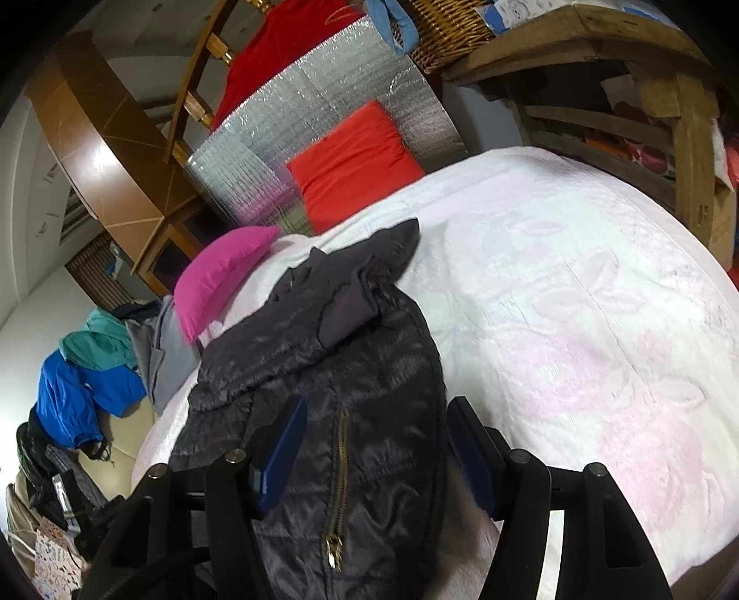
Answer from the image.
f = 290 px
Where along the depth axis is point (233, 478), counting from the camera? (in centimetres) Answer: 6.4 centimetres
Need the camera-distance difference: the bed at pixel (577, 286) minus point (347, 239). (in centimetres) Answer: -42.0 centimetres
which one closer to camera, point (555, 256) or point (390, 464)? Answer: Point (390, 464)
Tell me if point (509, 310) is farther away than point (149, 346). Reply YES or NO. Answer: NO
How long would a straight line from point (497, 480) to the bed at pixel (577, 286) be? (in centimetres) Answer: 22.6 centimetres
